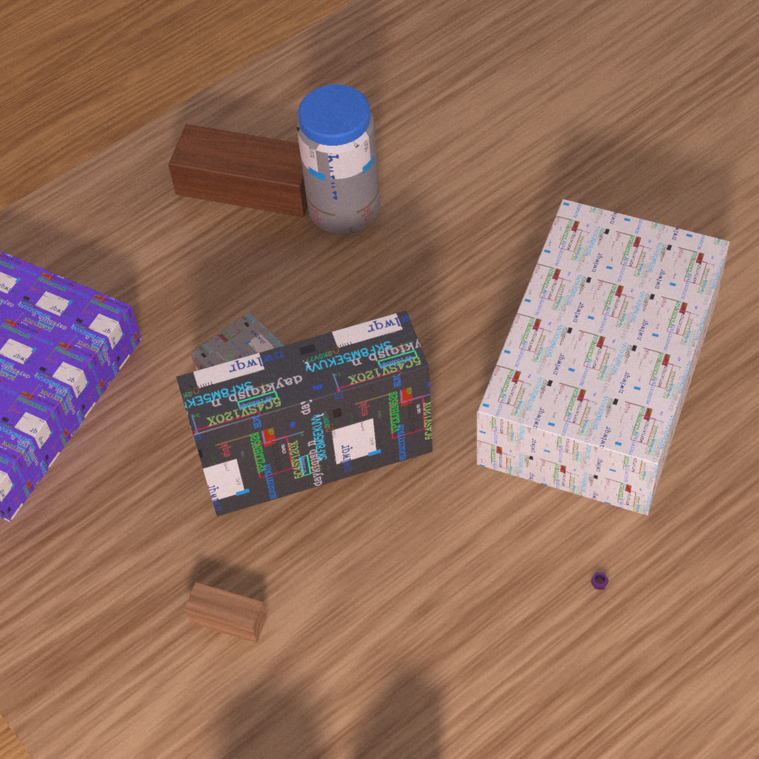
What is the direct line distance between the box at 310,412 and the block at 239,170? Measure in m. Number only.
0.35
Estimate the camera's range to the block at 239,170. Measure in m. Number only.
1.54
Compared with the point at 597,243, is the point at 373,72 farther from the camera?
Yes
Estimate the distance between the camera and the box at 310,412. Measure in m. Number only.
1.30
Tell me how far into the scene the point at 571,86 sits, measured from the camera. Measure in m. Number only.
1.65
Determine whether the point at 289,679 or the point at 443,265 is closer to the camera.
point at 289,679
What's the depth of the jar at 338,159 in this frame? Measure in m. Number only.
1.46
